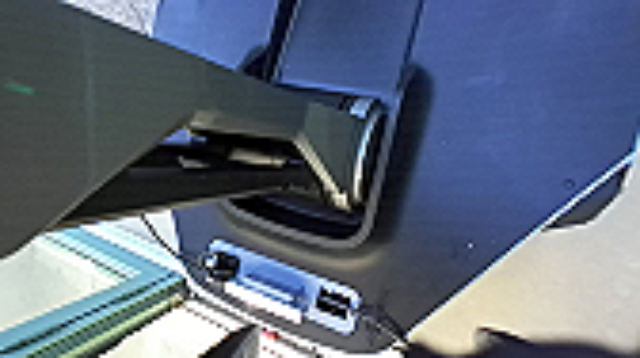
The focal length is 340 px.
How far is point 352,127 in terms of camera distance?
0.313 metres

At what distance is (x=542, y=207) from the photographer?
13.69 inches

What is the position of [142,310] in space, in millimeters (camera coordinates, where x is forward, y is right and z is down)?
(836, -430, 321)

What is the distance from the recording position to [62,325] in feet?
2.370

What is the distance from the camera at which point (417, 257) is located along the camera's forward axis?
383mm

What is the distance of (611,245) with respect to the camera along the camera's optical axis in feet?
1.765

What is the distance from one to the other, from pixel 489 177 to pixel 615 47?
169 mm

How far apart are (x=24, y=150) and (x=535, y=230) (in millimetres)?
396

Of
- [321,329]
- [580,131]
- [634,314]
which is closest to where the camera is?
[580,131]

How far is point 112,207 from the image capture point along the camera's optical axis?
0.146m

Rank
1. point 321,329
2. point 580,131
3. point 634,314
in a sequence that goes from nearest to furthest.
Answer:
point 580,131 < point 321,329 < point 634,314

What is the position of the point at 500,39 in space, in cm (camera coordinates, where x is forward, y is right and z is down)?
(36.1, 19.2, -14.7)

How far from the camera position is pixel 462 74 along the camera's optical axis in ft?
1.213

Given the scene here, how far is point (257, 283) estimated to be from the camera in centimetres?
43.5

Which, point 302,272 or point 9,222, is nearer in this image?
point 9,222

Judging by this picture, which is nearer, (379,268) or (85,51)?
(85,51)

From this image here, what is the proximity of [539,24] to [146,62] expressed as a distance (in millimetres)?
383

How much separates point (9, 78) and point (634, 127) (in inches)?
17.70

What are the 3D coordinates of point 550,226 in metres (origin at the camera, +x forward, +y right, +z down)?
(0.374, 0.253, 0.052)

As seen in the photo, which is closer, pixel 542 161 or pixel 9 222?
pixel 9 222

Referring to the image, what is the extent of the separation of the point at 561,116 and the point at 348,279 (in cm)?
28.7

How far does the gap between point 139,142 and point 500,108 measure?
1.149 feet

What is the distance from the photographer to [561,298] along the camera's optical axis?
0.562m
